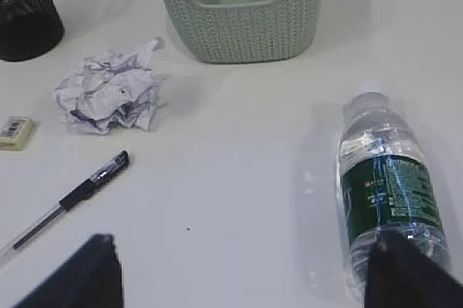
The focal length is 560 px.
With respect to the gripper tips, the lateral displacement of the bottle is 97 millimetres right.
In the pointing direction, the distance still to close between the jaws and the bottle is 224 millimetres.
